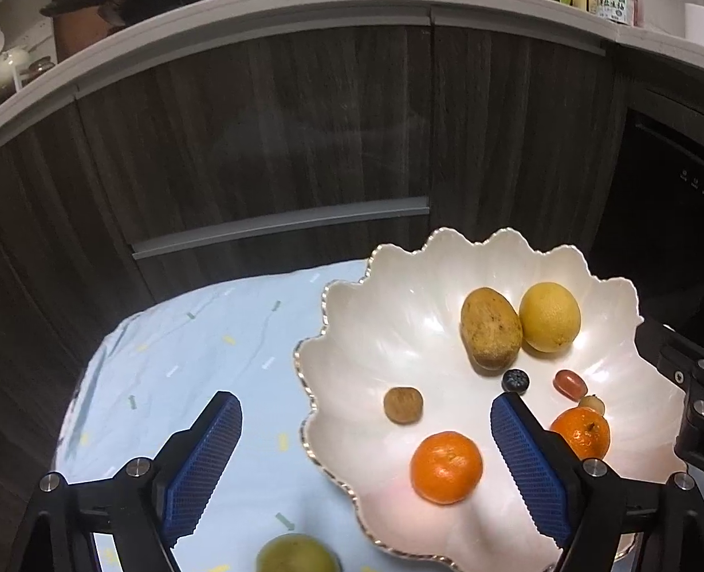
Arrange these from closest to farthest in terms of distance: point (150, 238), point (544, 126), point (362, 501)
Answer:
point (362, 501) → point (544, 126) → point (150, 238)

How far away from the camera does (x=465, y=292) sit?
0.305 metres

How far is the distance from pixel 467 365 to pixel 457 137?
1.400ft

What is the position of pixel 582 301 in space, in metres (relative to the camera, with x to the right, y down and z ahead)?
(0.204, 0.012, 0.263)

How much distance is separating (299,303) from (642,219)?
0.636 meters

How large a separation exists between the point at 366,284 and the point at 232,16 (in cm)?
42.2

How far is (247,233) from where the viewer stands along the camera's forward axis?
61.0 centimetres

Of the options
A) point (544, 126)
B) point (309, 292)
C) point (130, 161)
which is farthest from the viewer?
point (544, 126)

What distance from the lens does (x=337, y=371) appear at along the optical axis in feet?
0.771

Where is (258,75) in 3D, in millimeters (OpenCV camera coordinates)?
(-141, -312, 443)

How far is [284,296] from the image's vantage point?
0.357 metres

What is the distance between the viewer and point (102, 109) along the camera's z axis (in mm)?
416

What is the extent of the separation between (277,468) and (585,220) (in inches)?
30.94

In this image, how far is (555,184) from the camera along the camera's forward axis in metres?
0.610

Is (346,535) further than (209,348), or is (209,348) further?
(209,348)

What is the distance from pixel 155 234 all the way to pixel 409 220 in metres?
0.481

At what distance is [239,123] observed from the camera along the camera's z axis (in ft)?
1.596

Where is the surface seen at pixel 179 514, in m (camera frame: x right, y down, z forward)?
(-0.040, 0.051, 0.061)

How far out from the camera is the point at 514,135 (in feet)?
1.774

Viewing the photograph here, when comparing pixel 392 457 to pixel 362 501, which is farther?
pixel 392 457

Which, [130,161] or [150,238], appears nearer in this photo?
[130,161]

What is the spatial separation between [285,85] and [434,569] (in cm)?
58.0

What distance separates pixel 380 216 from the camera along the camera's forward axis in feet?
2.042
